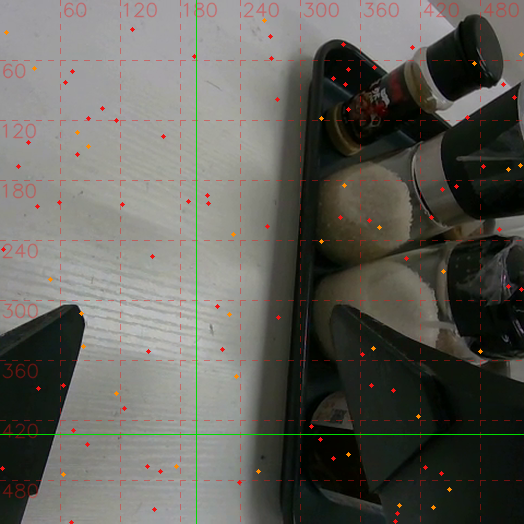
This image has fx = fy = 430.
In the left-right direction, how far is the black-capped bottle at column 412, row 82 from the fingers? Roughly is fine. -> 12 cm to the right
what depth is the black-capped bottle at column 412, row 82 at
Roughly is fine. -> about 26 cm
